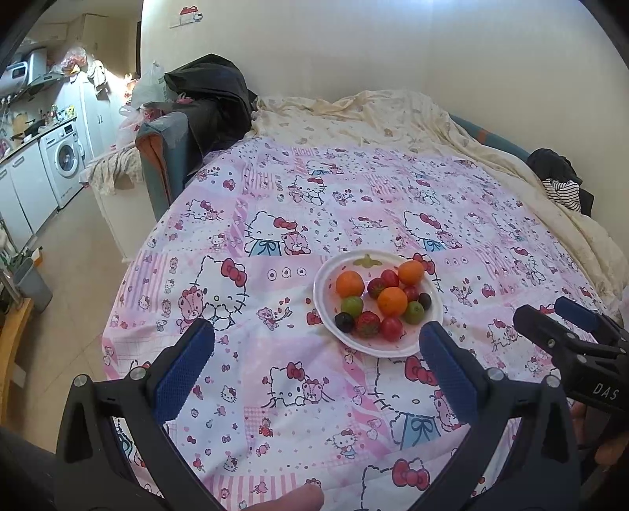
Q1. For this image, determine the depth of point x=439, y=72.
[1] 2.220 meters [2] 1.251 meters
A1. [2] 1.251 meters

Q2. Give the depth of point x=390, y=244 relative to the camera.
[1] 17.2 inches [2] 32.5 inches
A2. [1] 17.2 inches

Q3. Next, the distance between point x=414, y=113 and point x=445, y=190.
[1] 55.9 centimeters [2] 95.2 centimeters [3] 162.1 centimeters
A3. [2] 95.2 centimeters

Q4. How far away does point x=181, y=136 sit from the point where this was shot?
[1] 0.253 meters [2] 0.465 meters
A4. [2] 0.465 meters

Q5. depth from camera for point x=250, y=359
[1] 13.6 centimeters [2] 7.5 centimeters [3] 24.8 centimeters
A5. [3] 24.8 centimeters

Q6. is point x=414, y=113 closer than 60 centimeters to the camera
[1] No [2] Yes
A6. [1] No

